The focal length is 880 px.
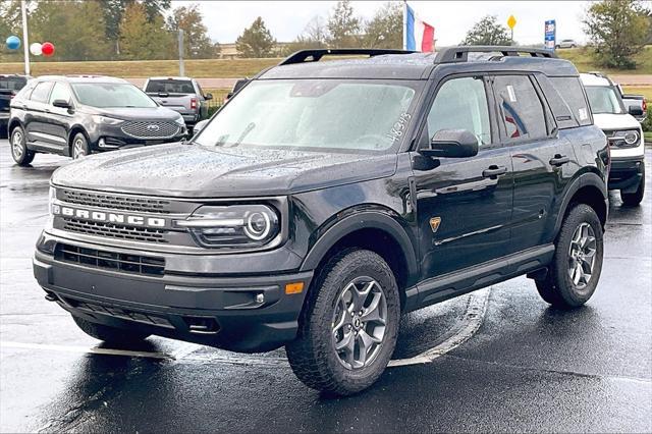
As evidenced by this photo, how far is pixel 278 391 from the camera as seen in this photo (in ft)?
16.8

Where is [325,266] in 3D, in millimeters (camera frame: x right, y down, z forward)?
(-3, 273, 4883)

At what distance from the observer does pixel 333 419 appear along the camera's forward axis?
4.70 metres

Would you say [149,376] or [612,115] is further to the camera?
[612,115]

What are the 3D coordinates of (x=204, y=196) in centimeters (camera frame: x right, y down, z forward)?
(-63, -11, 455)

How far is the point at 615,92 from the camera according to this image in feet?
45.7

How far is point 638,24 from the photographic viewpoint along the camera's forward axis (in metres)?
71.4

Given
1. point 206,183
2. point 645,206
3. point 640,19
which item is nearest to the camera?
point 206,183

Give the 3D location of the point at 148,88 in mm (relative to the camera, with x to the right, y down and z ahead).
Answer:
(-5837, -4231, 29016)

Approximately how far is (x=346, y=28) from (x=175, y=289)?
240ft

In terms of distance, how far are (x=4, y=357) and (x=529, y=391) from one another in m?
3.32

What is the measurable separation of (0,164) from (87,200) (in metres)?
15.4

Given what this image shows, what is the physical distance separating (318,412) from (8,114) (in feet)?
82.2

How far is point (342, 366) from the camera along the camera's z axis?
493 centimetres

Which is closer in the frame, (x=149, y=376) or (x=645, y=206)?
(x=149, y=376)

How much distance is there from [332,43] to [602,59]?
74.3ft

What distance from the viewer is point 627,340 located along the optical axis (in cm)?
620

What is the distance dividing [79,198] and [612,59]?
7313cm

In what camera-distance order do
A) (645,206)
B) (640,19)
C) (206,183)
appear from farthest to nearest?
1. (640,19)
2. (645,206)
3. (206,183)

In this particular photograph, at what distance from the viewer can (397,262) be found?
5.41 metres

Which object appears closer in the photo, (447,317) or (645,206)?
(447,317)

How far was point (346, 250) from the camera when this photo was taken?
5.03 m

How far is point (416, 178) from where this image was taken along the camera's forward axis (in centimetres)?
539
